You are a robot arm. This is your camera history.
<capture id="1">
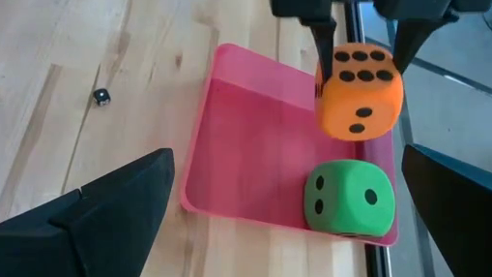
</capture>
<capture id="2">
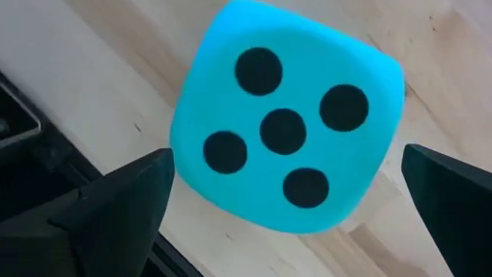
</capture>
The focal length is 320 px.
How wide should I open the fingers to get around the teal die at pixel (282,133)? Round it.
8 cm
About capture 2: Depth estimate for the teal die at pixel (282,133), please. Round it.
12 cm
